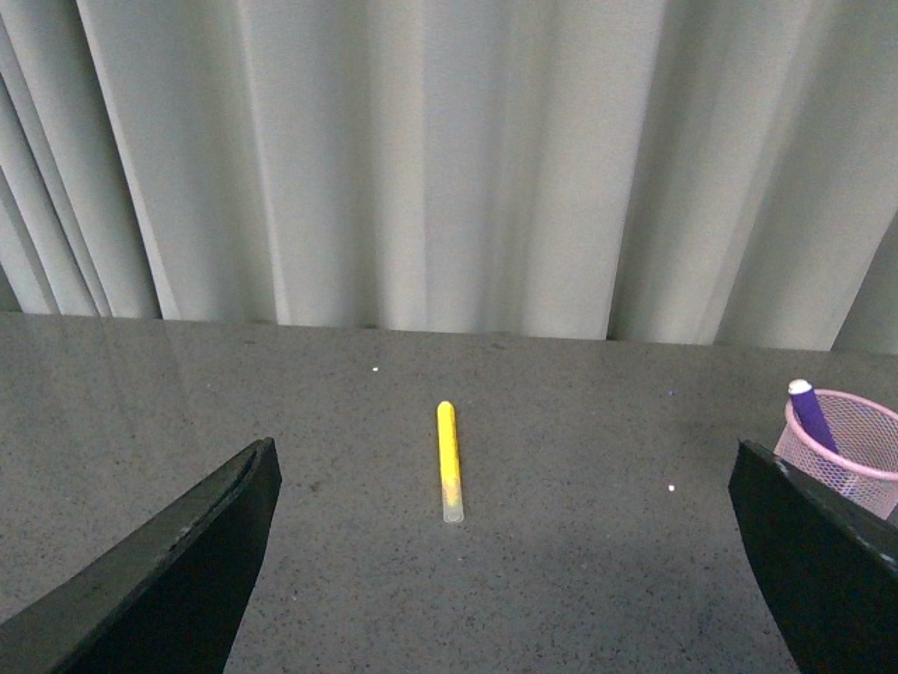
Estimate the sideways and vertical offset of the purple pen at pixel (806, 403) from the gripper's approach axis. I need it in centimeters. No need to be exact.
right by 25 cm, down by 16 cm
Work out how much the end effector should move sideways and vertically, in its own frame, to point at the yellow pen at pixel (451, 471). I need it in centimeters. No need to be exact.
left by 1 cm, down by 25 cm
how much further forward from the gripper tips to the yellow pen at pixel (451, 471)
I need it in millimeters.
269 mm
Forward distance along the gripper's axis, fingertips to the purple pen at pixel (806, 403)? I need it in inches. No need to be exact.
10 in
